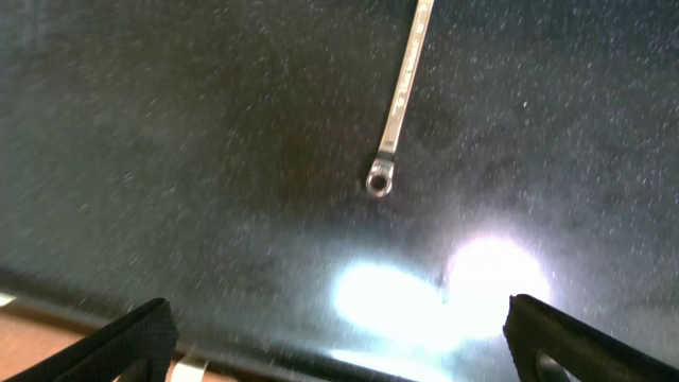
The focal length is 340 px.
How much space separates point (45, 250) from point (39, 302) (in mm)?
45

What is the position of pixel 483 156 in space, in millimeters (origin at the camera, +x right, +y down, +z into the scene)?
(112, -26, 253)

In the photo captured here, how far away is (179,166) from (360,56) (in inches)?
6.64

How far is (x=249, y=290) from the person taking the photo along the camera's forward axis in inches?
10.77

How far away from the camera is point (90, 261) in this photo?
0.951 feet

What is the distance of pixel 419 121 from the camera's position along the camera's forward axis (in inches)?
10.18

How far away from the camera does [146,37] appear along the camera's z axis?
0.284m

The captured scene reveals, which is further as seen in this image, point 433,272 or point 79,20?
point 79,20

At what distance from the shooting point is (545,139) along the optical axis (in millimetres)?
248

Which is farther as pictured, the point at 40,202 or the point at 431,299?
the point at 40,202

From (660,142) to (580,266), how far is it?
0.335 feet

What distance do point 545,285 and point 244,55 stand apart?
0.288m

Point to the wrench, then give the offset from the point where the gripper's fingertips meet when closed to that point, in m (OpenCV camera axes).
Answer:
(401, 101), offset (0.052, -0.103, 0.160)

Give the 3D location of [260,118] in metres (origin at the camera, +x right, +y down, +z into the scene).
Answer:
(-0.057, -0.058, 0.272)

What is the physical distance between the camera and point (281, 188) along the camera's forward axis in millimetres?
270

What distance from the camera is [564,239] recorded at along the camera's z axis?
24.6 cm

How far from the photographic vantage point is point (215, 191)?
10.89 inches

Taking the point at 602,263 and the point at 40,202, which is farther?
the point at 40,202
